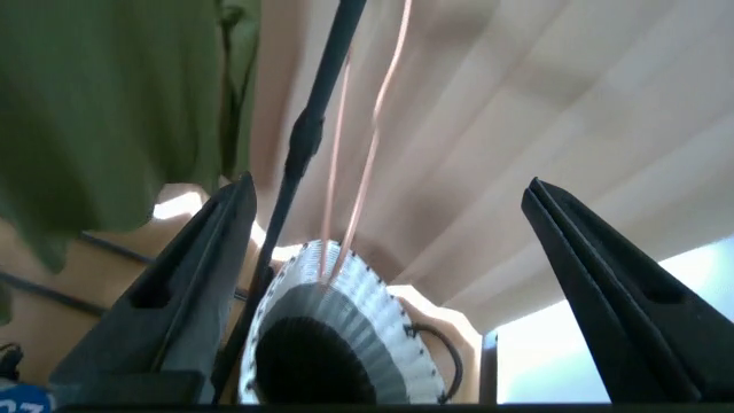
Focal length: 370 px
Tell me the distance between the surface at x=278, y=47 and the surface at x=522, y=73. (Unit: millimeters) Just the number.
413
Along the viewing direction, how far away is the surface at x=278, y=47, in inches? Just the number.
24.7
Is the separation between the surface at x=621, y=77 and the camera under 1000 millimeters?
Yes
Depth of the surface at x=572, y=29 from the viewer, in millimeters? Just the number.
549
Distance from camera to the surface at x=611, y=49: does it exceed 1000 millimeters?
No
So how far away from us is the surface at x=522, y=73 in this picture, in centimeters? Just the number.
62.0
